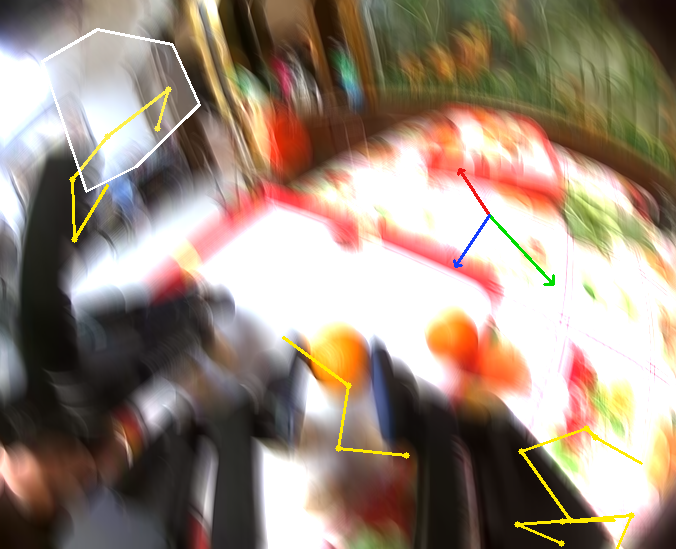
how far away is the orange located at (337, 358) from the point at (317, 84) About 67.4 in.
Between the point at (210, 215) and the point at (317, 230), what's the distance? About 92.7 in.
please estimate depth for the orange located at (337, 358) About 4.0 in.
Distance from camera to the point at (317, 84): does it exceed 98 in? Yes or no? No.
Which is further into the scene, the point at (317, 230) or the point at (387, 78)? The point at (387, 78).
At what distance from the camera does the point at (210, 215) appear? About 88.1 in.
